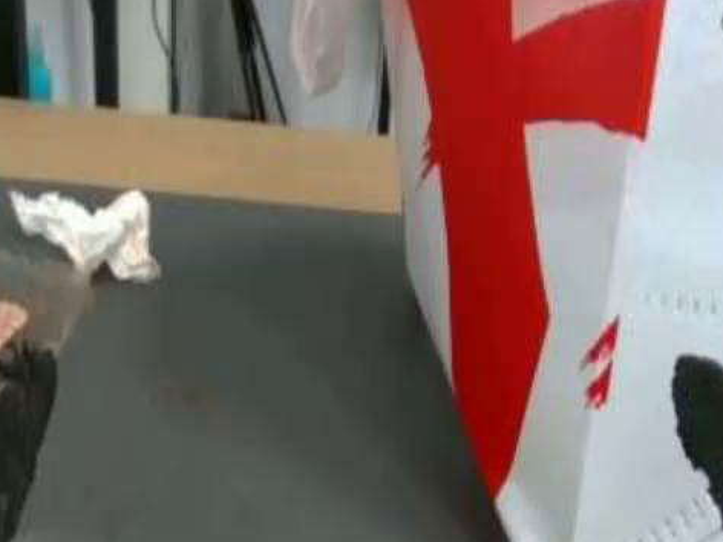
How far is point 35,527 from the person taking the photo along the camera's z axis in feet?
0.914

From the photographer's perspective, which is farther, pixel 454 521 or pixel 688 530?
pixel 454 521

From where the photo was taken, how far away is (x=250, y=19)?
2.834 m

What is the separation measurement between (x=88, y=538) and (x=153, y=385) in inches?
3.87

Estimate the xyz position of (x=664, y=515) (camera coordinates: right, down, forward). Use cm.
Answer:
(10.4, 6.4, 26.0)

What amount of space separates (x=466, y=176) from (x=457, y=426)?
0.127 metres

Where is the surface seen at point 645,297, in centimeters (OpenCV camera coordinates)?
(8.9, 0.7, 24.2)

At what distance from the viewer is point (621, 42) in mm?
230

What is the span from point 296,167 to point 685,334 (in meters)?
0.508

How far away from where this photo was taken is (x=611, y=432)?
25.1 cm

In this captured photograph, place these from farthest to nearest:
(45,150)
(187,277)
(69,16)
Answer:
(69,16) → (45,150) → (187,277)

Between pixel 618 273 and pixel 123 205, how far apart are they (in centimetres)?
33.9

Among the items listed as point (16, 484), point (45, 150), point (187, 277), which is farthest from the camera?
point (45, 150)

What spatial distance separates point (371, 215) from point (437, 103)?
0.331m

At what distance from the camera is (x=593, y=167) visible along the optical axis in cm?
23.8

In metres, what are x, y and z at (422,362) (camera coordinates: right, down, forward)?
(0.034, 0.039, 0.426)

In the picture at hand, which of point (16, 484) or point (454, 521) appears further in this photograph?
point (454, 521)

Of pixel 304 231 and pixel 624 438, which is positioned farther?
pixel 304 231

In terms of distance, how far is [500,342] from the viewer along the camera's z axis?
0.906 feet

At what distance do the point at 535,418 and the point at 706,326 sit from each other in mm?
58

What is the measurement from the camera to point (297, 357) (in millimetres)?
413

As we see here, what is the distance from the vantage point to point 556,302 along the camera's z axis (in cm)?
25.1

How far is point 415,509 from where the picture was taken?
31.9cm
